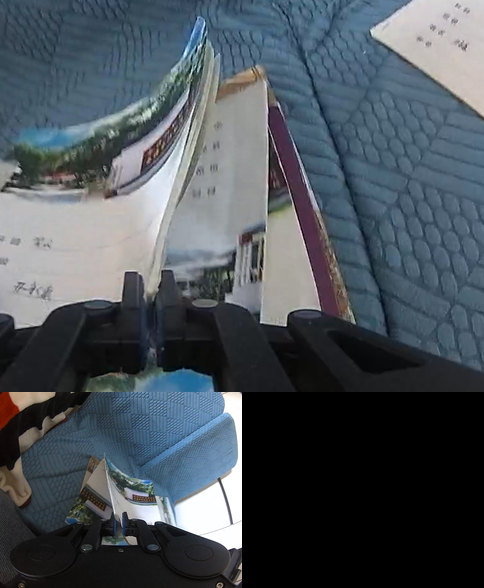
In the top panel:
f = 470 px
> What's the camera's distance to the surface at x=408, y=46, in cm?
Approximately 30.8 cm.
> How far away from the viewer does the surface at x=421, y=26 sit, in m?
Approximately 0.313 m.
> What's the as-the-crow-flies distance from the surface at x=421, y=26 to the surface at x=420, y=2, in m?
Approximately 0.026 m.
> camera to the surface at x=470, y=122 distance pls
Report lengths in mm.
Approximately 263 mm.
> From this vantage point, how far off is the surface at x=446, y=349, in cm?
Approximately 20.5 cm.
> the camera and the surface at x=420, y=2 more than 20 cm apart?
Yes.
